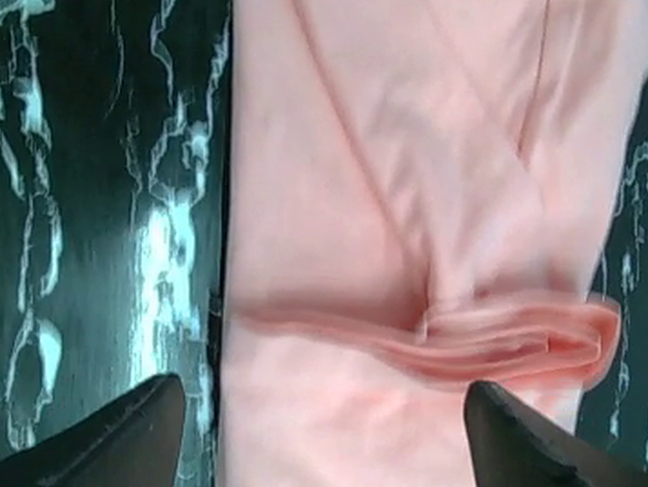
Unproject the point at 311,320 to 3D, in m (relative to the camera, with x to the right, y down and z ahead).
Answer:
(-0.006, 0.035, 0.320)

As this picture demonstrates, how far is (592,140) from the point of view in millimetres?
369

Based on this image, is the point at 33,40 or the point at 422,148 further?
the point at 422,148

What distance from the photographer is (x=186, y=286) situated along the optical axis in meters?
0.310

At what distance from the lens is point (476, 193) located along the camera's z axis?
0.348 m

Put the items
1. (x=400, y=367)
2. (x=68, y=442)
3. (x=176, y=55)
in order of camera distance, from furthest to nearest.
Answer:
(x=400, y=367), (x=176, y=55), (x=68, y=442)

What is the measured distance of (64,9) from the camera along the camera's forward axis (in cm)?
27.1

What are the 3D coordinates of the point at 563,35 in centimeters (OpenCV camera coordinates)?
(11.7, -10.1, 35.1)

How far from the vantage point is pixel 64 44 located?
0.273 m

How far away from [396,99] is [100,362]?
175 mm

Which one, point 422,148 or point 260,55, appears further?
point 422,148

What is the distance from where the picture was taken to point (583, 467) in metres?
0.091

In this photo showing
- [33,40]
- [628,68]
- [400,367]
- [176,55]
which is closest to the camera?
[33,40]

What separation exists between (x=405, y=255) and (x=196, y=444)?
0.438 feet

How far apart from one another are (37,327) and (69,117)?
0.086m

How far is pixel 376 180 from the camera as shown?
32.8cm

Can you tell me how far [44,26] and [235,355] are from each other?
0.154m

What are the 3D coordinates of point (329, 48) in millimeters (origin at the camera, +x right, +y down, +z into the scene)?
(2, -83, 308)

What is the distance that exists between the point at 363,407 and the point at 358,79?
6.29 inches

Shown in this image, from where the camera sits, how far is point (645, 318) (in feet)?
1.391

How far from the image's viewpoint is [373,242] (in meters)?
0.336

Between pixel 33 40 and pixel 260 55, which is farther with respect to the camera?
pixel 260 55

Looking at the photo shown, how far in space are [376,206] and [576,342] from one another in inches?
4.73
